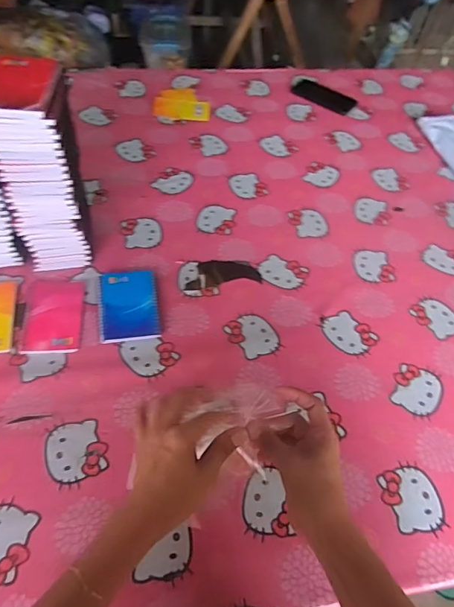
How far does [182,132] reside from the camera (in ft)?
3.432

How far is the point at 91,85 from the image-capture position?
114.8 cm

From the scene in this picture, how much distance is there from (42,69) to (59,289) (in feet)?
1.030

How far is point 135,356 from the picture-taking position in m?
0.660

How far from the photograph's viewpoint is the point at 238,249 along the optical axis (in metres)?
0.816

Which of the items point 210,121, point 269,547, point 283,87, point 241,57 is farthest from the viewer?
point 241,57

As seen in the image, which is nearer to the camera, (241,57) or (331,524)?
(331,524)

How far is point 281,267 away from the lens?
2.624ft

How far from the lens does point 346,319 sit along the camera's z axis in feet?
2.422

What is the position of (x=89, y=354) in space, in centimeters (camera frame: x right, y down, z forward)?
(-20.3, 7.6, 65.7)

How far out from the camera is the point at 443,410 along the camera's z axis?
2.129ft

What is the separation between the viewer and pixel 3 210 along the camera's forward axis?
2.164 ft

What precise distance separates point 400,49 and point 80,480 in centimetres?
214.2

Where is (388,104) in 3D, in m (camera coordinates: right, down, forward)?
(0.427, -0.524, 1.182)

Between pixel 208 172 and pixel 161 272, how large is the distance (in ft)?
1.013

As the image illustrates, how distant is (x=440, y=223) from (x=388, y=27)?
1.481m

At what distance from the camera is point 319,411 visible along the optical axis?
0.440m

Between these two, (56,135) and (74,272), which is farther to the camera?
(74,272)

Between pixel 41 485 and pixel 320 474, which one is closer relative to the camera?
pixel 320 474

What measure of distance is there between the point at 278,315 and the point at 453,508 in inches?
14.13

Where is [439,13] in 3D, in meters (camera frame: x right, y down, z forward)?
(0.800, -1.092, 1.695)

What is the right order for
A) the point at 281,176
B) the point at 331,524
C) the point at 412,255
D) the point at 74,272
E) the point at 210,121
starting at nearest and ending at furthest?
the point at 331,524, the point at 74,272, the point at 412,255, the point at 281,176, the point at 210,121

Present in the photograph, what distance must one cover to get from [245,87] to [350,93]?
11.08 inches
